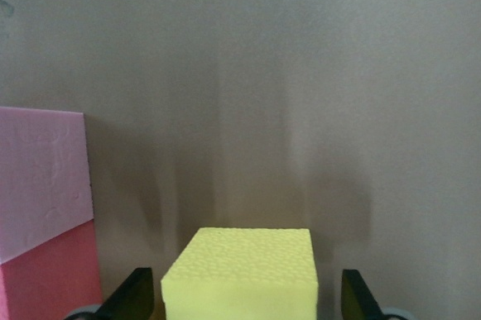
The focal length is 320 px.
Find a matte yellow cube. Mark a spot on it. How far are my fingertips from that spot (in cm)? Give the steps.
Where the fingertips would meet: at (247, 287), depth ≈ 16.4 cm
Matte yellow cube: at (240, 290), depth ≈ 11.7 cm
Ahead = object depth - fingertip depth = 11.7 - 16.4 = -4.7 cm
Right of the fingertips ≈ 0.0 cm
Down from the fingertips ≈ -1.7 cm
Distance = √(ahead² + right² + down²) = √((-4.7)² + 0.0² + (-1.7)²) = 5.0 cm
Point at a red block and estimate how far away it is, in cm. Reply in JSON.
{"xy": [50, 280], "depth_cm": 14.5}
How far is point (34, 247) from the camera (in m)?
0.136
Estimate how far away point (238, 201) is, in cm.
17.3
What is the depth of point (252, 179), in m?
0.171
